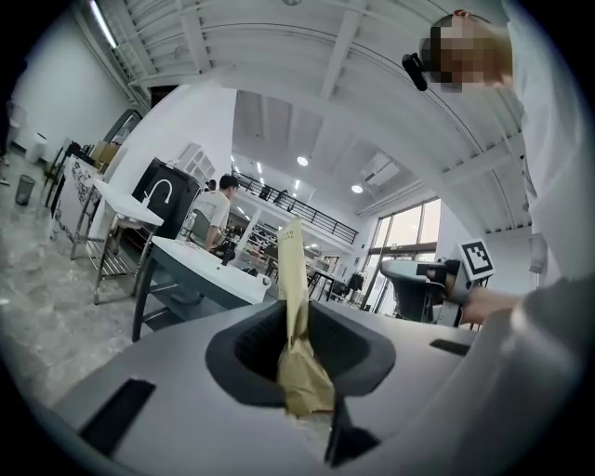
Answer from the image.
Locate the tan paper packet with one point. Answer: (289, 269)
